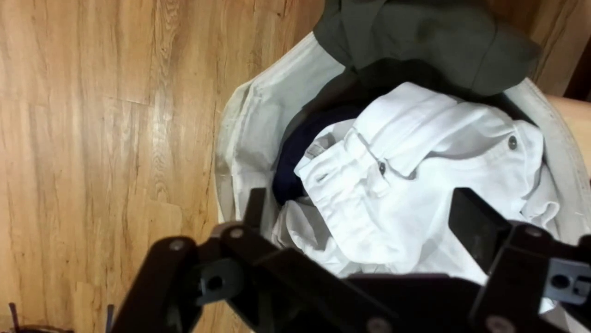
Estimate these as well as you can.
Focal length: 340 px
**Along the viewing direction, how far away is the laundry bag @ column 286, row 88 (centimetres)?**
29.4

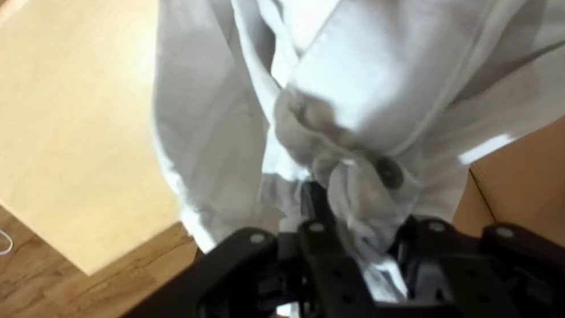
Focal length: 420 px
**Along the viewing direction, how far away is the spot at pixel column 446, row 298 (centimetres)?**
9.4

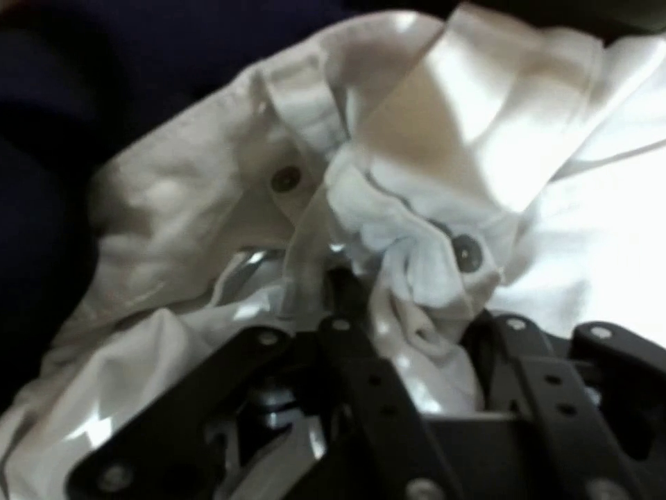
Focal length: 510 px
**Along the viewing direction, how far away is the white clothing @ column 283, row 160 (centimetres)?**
15.3

